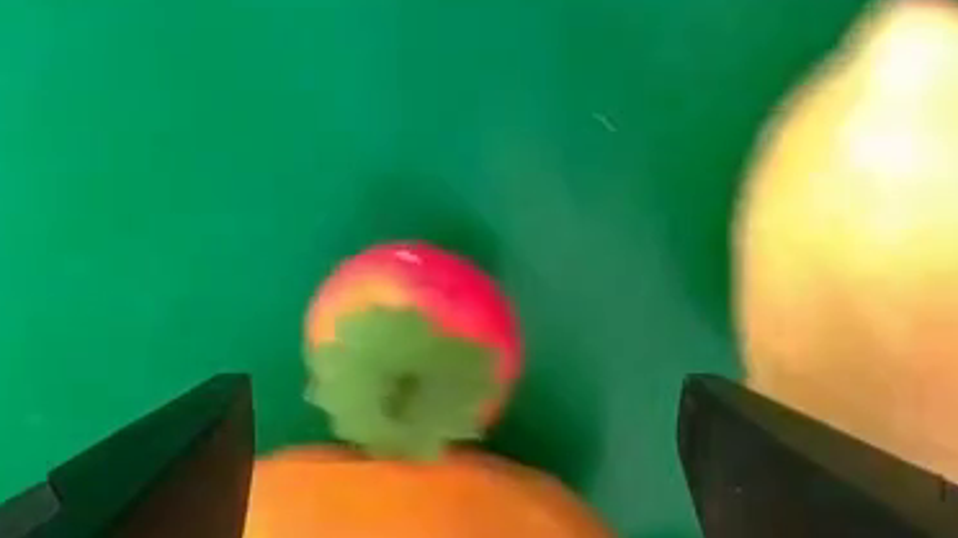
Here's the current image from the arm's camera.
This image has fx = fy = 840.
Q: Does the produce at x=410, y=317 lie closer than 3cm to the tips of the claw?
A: Yes.
